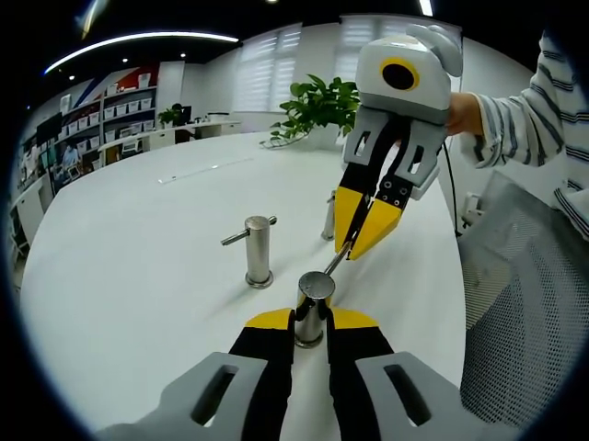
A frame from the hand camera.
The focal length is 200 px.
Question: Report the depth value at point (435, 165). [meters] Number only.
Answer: 0.120

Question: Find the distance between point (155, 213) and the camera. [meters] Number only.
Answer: 0.243

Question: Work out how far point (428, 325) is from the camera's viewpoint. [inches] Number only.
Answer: 5.7

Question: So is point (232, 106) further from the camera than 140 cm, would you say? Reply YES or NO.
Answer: YES

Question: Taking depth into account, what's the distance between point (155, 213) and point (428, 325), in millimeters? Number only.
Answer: 394

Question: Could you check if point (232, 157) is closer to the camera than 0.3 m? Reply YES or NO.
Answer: NO

